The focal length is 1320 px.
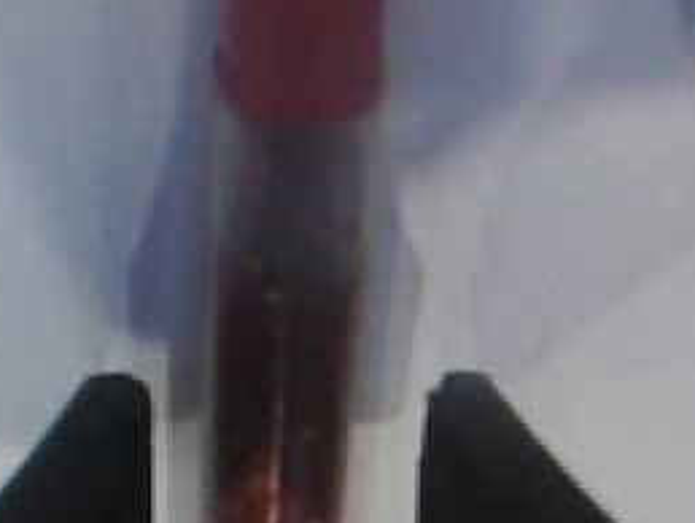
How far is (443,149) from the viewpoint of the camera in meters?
0.12

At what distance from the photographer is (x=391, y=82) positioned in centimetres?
11.5

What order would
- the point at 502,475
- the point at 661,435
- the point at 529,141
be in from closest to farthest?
the point at 502,475, the point at 529,141, the point at 661,435

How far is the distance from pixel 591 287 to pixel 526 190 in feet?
0.04

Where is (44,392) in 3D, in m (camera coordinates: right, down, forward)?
(-0.029, 0.013, 0.128)

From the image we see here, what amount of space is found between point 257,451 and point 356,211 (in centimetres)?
2.5

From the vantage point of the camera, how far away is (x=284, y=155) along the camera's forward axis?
0.11 meters

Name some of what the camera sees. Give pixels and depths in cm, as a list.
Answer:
- red glitter glue (286, 327): 11.4 cm

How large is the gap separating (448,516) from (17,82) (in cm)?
5.0

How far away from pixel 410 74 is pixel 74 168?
0.03 metres

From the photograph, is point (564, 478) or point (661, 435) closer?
point (564, 478)

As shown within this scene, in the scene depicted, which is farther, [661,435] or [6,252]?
[661,435]

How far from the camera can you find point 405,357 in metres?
0.13

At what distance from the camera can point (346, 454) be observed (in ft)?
0.41

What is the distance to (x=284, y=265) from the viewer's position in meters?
0.11

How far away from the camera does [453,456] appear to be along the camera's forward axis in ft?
0.34

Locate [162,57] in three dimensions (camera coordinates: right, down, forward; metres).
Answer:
(-0.016, -0.017, 0.110)

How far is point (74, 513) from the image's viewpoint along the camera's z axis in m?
0.09
